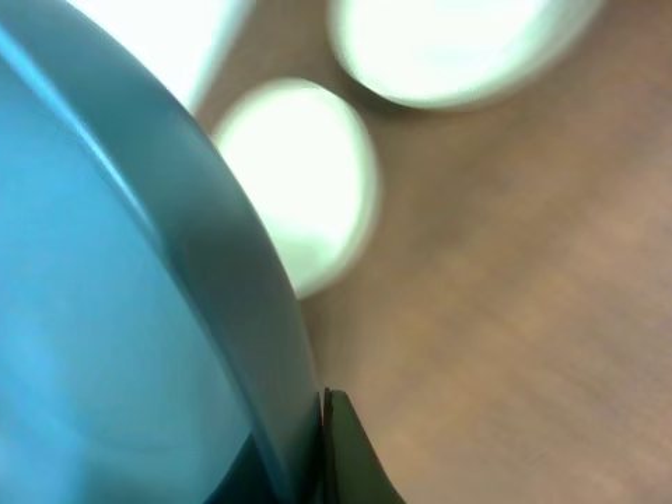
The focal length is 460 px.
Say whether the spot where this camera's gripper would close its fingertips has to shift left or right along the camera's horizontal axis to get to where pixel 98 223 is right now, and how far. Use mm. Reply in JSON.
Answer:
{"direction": "left", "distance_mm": 56}

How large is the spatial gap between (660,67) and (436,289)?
20.1 cm

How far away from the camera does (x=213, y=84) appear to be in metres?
0.589

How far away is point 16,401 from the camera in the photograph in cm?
14.9

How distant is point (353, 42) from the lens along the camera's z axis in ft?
1.289

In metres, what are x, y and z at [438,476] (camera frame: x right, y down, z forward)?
(0.075, 0.165, 0.340)

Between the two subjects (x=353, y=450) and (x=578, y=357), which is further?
(x=578, y=357)

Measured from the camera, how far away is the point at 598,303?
300 millimetres

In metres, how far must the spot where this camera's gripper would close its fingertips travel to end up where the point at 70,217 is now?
0.082

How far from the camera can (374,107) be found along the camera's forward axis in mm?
427

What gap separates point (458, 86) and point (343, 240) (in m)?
0.161

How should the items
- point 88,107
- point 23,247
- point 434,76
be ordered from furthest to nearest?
point 434,76 > point 23,247 > point 88,107

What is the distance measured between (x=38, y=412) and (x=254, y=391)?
130 mm

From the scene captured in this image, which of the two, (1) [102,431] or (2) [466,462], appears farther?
(2) [466,462]

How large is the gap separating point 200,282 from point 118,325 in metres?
0.082

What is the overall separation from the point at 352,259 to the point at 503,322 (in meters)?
0.140

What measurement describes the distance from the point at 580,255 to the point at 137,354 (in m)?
0.284

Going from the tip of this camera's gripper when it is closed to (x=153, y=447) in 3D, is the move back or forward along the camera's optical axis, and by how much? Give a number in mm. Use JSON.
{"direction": "forward", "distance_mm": 45}

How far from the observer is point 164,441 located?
13.7 cm

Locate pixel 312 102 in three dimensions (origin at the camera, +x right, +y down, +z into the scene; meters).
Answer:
(-0.023, -0.142, 0.432)

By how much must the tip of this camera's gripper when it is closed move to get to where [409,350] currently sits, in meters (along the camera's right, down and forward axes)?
(0.066, 0.044, 0.274)

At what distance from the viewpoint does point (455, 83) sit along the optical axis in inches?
14.84

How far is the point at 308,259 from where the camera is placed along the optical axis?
0.443m

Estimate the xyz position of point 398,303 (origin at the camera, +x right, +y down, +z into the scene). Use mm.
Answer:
(50, 42, 381)

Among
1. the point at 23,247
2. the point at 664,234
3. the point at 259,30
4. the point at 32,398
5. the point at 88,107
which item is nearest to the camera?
the point at 88,107

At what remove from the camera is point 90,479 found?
0.487ft

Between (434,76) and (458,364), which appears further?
(434,76)
